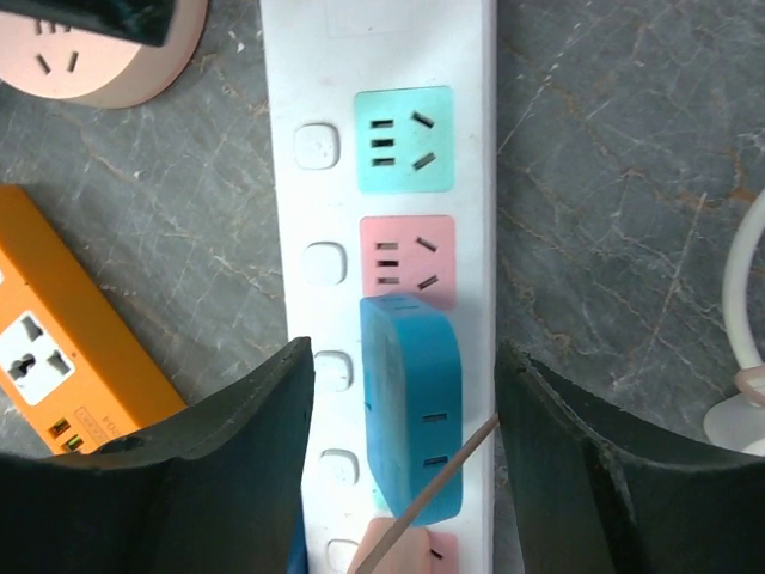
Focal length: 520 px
### How far ahead of the fingertips, along the approach axis, is the teal outlet at <403, 116>?
72mm

### Measure how far the pink outlet at <407, 244> is from the gripper's fingertips.
46mm

### Is my end effector aligned on the teal outlet at <403, 116> inside 14mm?
Nope

